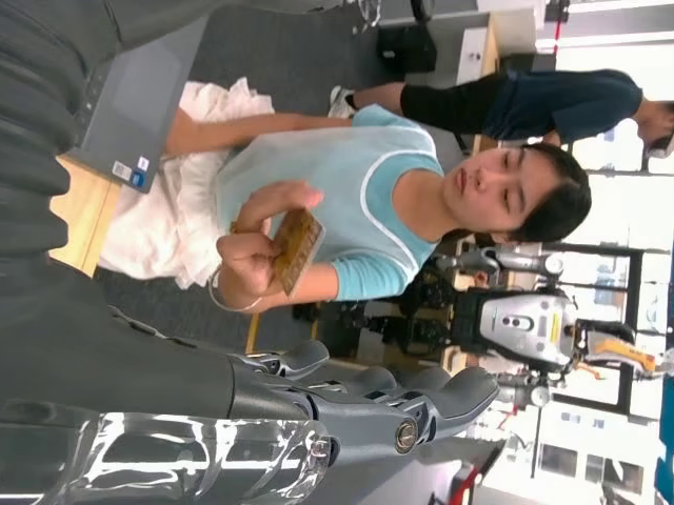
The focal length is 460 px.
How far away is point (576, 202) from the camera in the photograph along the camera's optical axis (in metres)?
0.640

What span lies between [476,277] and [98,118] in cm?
190.6

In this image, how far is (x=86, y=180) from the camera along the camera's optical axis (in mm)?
567

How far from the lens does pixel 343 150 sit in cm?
86.0

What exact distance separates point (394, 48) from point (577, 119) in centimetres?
146.5

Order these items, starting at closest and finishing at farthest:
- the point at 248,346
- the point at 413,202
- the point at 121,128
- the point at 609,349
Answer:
the point at 121,128 < the point at 413,202 < the point at 609,349 < the point at 248,346

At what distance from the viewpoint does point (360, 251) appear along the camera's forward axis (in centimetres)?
82.9

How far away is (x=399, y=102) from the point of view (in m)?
2.207

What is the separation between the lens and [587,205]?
0.648 meters

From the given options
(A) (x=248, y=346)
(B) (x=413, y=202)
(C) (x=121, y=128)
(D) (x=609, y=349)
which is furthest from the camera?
(A) (x=248, y=346)

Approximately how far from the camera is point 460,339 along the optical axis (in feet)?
6.747

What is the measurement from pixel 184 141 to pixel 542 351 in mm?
1611

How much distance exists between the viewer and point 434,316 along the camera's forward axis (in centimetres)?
219.2

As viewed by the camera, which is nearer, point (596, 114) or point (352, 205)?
point (352, 205)

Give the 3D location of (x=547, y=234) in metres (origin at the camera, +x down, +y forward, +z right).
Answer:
(-0.029, 0.681, 0.329)

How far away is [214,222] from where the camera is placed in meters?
0.964

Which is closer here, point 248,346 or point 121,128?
point 121,128

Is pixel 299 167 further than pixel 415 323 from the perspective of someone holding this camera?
No

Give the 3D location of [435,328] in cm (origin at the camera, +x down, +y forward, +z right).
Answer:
(36.1, 210.5, 46.9)

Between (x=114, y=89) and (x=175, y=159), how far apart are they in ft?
1.308

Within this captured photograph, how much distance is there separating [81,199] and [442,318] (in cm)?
184.1

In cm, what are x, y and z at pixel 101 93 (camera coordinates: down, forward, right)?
(-18.7, 55.5, -27.3)

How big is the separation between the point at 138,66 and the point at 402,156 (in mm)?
454
